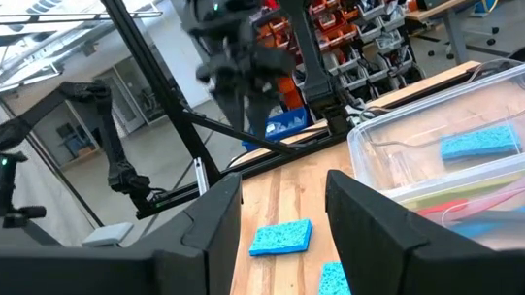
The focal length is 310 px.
Input: Which way, left or right, would the blue sponge at column 280, row 239 travel in the picture if someone kicked it straight away from the bright-blue rectangular sponge at column 494, row 141?
Output: left
Input: If I slice the image with a vertical cut through the gripper, which piece, right or left, would contain the bright-blue rectangular sponge at column 494, row 141?
Output: right
Input: If the robot collected items in top-down order as shown in the photo, which of the bright-blue rectangular sponge at column 494, row 141 or the blue sponge at column 280, row 239 would be collected later?
Output: the blue sponge
